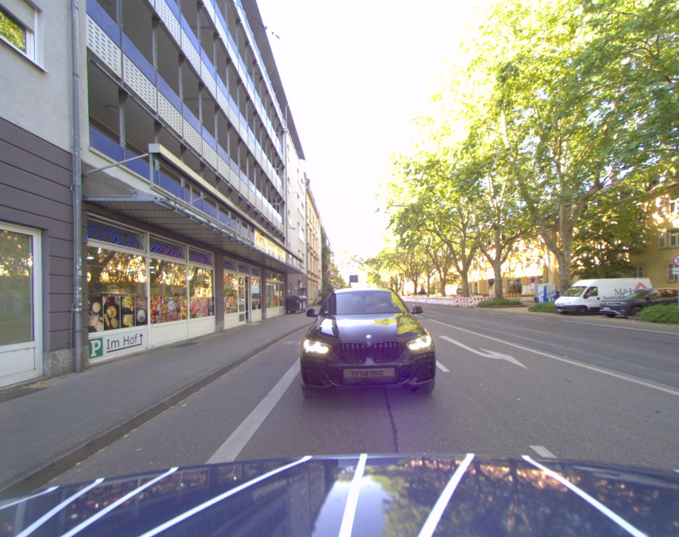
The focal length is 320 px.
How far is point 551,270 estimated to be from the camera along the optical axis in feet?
135

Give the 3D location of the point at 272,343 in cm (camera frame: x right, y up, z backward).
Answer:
(-219, -254, -1066)

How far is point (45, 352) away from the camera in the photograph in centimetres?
544

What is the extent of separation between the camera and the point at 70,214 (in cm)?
606

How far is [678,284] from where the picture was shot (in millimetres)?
24592

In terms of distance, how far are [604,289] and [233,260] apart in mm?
21965

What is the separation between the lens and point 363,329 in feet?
15.6

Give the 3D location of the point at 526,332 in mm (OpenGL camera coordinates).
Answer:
(7361, -2499, -11598)

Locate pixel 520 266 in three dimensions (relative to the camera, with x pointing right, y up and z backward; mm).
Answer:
(29565, 303, -49246)

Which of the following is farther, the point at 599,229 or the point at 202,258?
the point at 599,229

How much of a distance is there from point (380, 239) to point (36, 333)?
7187 centimetres

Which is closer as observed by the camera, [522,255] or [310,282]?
[310,282]

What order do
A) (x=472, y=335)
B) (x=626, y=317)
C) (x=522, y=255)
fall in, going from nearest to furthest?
(x=472, y=335) < (x=626, y=317) < (x=522, y=255)

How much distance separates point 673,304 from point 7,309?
23019mm

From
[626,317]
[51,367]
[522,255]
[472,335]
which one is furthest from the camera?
[522,255]

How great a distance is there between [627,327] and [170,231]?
18067 millimetres

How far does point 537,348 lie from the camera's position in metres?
8.25

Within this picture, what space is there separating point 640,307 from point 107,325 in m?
22.9

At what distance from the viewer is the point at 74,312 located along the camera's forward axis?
590cm

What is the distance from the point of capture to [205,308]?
11.5 m

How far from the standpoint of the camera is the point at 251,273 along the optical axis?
660 inches

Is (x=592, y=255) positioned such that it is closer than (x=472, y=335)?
No

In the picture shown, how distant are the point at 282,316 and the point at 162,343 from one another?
13589mm
